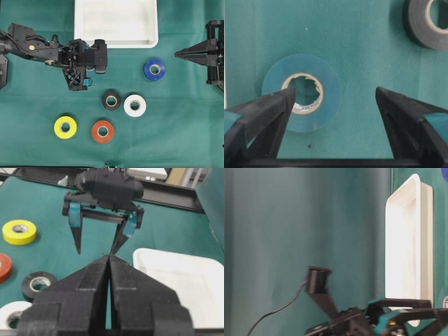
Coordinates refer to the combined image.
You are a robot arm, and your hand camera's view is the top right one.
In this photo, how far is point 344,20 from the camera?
0.21 meters

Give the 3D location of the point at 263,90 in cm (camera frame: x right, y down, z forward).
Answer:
(-6.7, 0.8, 21.4)

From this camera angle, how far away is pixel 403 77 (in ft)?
0.71

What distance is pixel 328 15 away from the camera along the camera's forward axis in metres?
0.21

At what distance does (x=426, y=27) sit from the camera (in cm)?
19.3

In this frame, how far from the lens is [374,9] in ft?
0.68

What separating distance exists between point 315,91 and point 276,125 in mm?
82

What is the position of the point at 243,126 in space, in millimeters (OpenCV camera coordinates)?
(-37, 18, 92)

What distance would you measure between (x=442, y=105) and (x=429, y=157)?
15.0 centimetres

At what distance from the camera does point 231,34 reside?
207mm

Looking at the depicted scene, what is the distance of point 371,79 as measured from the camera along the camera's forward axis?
0.22m

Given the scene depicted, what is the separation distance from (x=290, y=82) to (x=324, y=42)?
50 mm

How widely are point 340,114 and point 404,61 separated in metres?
0.08

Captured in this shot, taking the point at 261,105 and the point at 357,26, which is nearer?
the point at 261,105

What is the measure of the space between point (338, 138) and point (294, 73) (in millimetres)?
78

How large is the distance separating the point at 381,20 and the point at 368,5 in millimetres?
19

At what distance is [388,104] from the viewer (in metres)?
0.14

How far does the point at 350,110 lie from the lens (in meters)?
0.22

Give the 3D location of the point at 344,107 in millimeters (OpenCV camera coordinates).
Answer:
(11, 25, 219)
